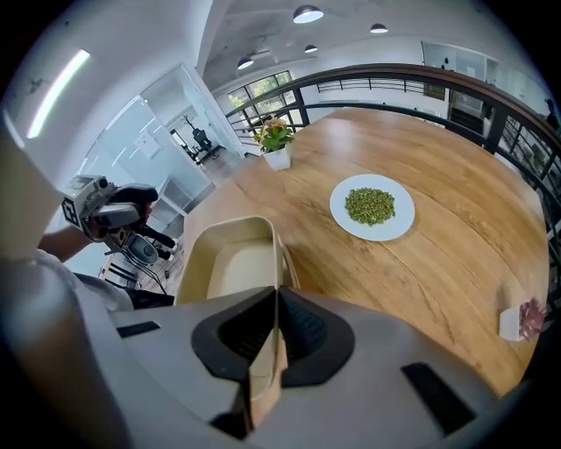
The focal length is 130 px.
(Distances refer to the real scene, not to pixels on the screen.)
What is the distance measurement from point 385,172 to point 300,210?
21.6 centimetres

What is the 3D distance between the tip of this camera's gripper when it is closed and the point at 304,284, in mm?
105

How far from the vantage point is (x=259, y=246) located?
6.24 inches

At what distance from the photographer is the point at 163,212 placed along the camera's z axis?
2294 mm

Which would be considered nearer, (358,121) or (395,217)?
(395,217)

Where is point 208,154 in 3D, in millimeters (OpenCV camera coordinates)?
(-2682, -2451, 4214)

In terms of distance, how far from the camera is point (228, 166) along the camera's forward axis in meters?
2.915

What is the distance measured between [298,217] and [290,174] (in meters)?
0.153

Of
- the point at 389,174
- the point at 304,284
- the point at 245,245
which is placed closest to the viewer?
the point at 245,245

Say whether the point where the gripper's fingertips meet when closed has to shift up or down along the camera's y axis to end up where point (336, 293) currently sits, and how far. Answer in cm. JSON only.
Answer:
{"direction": "down", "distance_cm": 4.9}

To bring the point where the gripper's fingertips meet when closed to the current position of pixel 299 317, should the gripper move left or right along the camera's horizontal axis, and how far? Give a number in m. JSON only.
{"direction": "right", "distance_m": 0.018}

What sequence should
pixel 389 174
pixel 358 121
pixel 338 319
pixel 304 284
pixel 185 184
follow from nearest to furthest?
pixel 338 319 < pixel 304 284 < pixel 389 174 < pixel 358 121 < pixel 185 184

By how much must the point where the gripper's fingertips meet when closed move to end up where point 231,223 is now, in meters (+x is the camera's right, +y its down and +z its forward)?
(-0.052, -0.051, 0.047)

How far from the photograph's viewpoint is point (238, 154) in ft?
9.368

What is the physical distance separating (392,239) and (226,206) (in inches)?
16.46

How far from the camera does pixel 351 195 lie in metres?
0.237

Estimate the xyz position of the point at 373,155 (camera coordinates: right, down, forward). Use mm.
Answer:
(244, -173, 285)

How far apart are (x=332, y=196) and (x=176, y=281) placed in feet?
7.202

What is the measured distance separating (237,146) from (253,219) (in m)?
3.193

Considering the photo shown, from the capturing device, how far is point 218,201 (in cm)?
43.4

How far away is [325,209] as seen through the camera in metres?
0.253

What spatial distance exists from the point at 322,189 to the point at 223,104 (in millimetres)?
5344

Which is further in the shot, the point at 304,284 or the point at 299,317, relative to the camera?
the point at 304,284

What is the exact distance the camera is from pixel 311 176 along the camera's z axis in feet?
1.057

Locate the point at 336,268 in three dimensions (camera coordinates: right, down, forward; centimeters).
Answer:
(8.3, 7.2, 18.6)

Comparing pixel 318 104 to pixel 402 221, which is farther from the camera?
pixel 318 104

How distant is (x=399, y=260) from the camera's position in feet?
0.502
